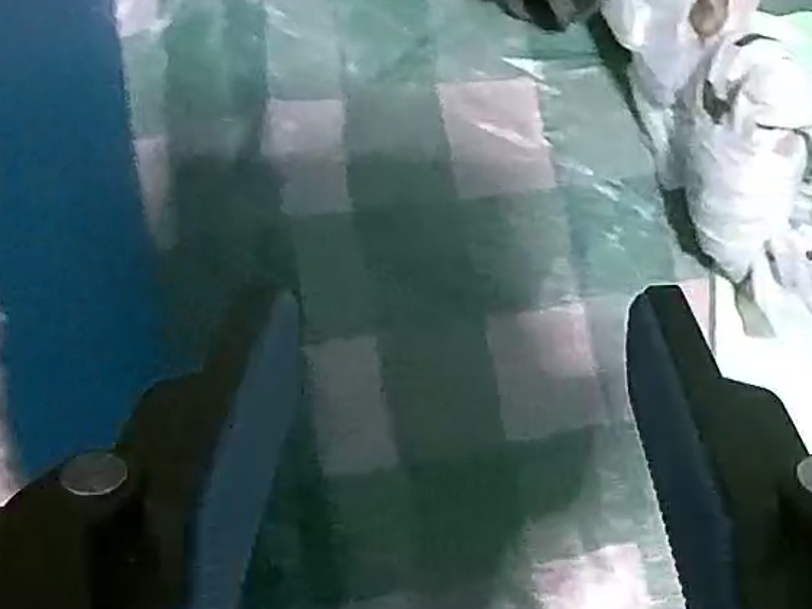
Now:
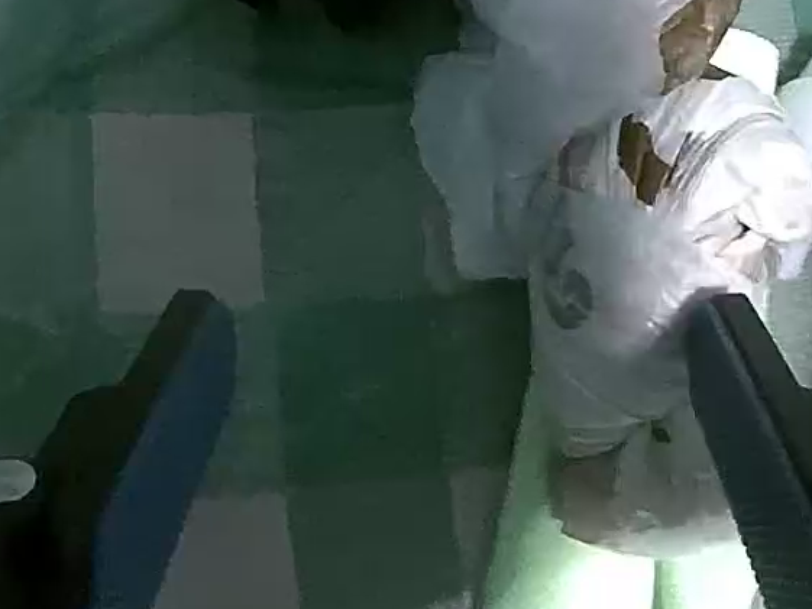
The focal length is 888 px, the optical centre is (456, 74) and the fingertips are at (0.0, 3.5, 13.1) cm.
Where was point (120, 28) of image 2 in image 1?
[442, 34]
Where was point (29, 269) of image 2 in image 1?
[411, 178]
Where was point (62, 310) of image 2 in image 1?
[435, 201]
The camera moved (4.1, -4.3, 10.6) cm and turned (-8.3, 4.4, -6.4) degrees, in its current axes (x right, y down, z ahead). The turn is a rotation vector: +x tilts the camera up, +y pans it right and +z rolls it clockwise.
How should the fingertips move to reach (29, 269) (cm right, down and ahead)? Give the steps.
Same point in image 1: (411, 178)
Lens distortion: too large to triangulate
Estimated depth ≈ 13.8 cm
Right of the camera ≈ -7.4 cm
Down from the camera ≈ 3.4 cm
Offset = (right, down, depth) - fingertips = (-7.4, 3.4, 13.8) - (0.0, 3.5, 13.1) = (-7.4, -0.1, 0.7) cm
Is that point where the fingertips would close? no
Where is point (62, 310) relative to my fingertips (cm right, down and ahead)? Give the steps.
Same point in image 1: (435, 201)
Lens distortion: too large to triangulate
Estimated depth ≈ 13.8 cm
Right of the camera ≈ -6.7 cm
Down from the camera ≈ 4.0 cm
Offset = (right, down, depth) - fingertips = (-6.7, 4.0, 13.8) - (0.0, 3.5, 13.1) = (-6.7, 0.5, 0.7) cm
Is that point where the fingertips would close? no
